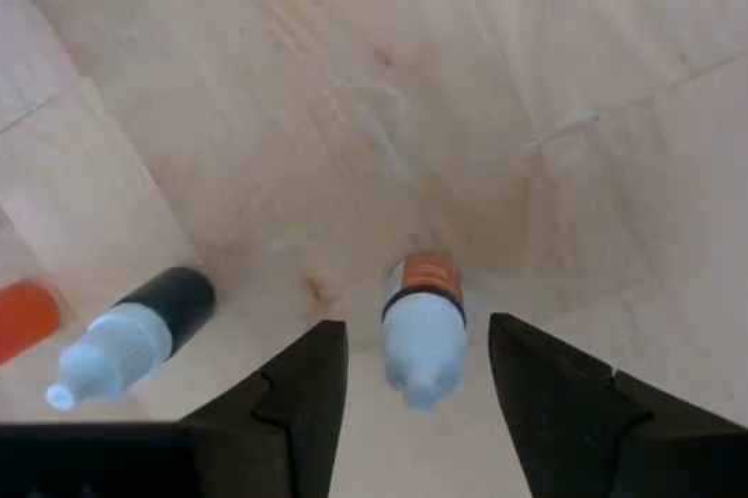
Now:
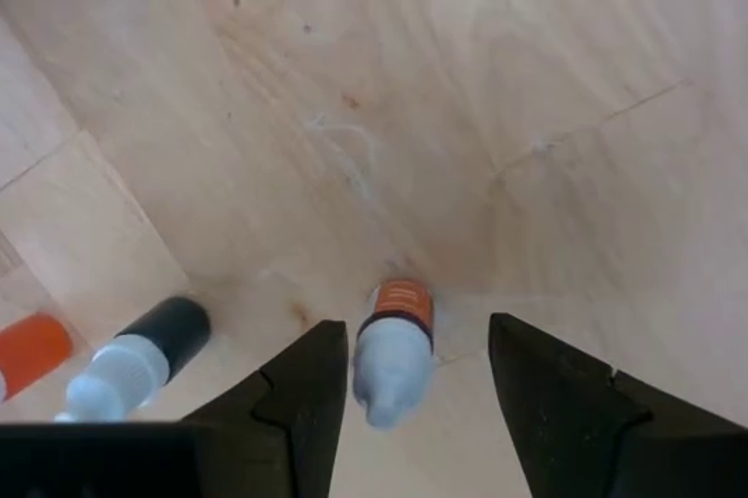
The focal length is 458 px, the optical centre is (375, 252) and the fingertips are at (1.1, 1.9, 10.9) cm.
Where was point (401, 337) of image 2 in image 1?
[434, 313]
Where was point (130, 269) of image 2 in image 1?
[129, 233]
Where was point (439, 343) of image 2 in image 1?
[469, 323]
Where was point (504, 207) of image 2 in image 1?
[540, 182]
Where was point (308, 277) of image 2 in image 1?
[325, 250]
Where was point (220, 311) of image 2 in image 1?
[227, 283]
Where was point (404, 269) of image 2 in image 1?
[430, 244]
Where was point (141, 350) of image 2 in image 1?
[141, 322]
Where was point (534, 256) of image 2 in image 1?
[569, 236]
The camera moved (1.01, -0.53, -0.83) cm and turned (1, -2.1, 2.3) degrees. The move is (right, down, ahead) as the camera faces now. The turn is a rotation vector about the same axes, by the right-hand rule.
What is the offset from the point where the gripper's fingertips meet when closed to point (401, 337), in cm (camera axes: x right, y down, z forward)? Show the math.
Match in image 1: (434, 313)
Lens distortion: small
Without the rotation = (434, 313) rotated by (-1, 2.1, -2.3) degrees = (454, 319)
Parallax in x = 454 − 401 = 53 px
Pixels from centre = 454 − 375 = 79 px
Depth = (focal length × move right − pixels from centre × move ahead) ÷ parallax = (458 × 1.01 − 79 × (-0.83)) ÷ 53 = (462.58 − (-65.57)) ÷ 53 = 528.15 ÷ 53 = 10.0 cm
Right of the camera = (x − centre x) × depth ÷ focal length = (401 − 375) × 10.0 ÷ 458 = 0.6 cm
Down from the camera = (y − centre y) × depth ÷ focal length = (337 − 252) × 10.0 ÷ 458 = 1.9 cm
Offset = (right, down, depth) − fingertips = (0.6, 1.9, 10.0) − (1.1, 1.9, 10.9) = (-0.5, 0.0, -0.9) cm
Between the fingers? yes
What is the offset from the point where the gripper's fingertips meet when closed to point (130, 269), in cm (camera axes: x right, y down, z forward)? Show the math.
Match in image 1: (129, 233)
Lens distortion: small
Without the rotation = (129, 233) rotated by (-1, 2.1, -2.3) degrees = (150, 251)
Parallax in x = 150 − 130 = 20 px
Pixels from centre = 150 − 375 = -225 px
Depth = (focal length × move right − pixels from centre × move ahead) ÷ parallax = (458 × 1.01 − (-225) × (-0.83)) ÷ 20 = (462.58 − 186.75) ÷ 20 = 275.83 ÷ 20 = 13.8 cm
Right of the camera = (x − centre x) × depth ÷ focal length = (130 − 375) × 13.8 ÷ 458 = -7.4 cm
Down from the camera = (y − centre y) × depth ÷ focal length = (269 − 252) × 13.8 ÷ 458 = 0.5 cm
Offset = (right, down, depth) − fingertips = (-7.4, 0.5, 13.8) − (1.1, 1.9, 10.9) = (-8.5, -1.4, 2.9) cm
Between the fingers? no
